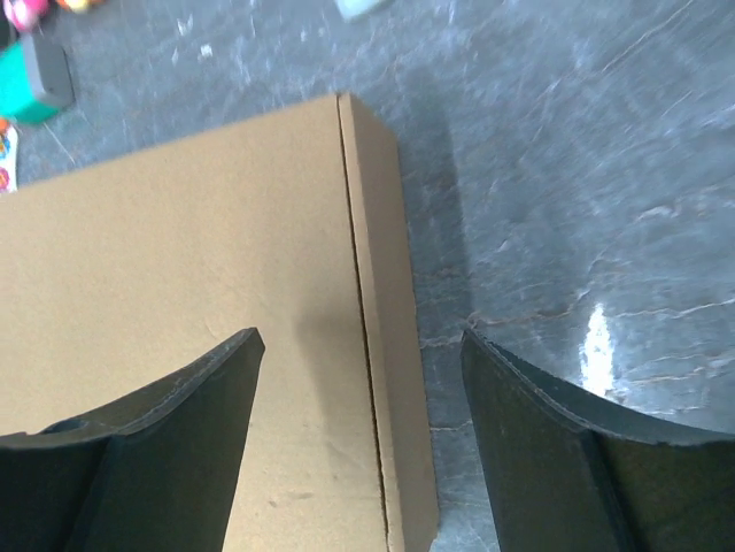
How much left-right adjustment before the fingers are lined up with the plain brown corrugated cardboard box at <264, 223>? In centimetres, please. For the plain brown corrugated cardboard box at <264, 223>: 4 centimetres left.
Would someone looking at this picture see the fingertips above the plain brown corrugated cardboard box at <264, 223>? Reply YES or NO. NO.
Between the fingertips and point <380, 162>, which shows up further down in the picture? The fingertips are further down in the picture.
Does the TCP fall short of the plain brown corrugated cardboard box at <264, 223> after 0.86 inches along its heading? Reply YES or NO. YES.
